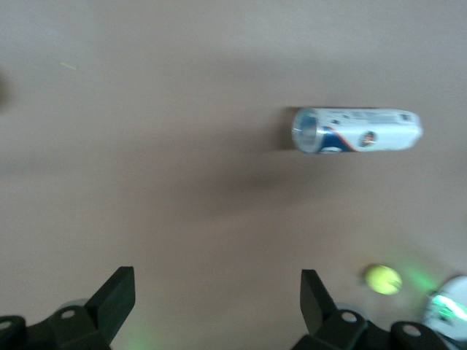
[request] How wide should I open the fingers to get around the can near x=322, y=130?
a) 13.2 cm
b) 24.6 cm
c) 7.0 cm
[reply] c
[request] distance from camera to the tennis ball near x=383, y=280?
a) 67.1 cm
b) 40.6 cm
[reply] a
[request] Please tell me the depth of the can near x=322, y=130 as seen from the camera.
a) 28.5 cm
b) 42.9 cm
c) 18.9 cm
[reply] b
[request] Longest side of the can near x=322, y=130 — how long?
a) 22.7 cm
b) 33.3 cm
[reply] a
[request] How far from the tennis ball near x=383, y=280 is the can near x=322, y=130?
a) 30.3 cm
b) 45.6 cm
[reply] b
